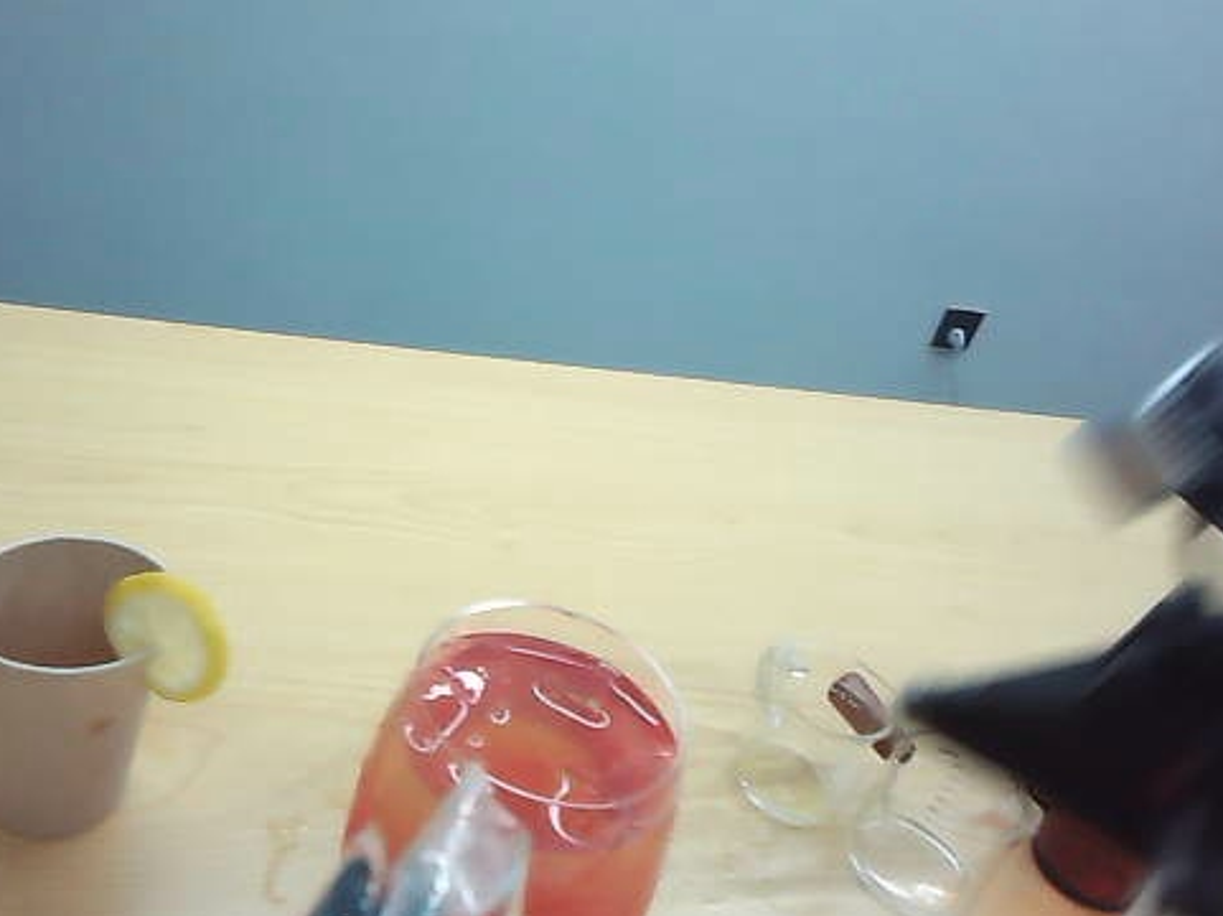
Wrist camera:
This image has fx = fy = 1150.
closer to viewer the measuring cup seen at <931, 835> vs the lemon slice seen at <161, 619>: The lemon slice.
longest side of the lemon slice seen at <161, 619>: 0.05 m.
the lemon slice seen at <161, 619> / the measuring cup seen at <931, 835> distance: 0.37 m.
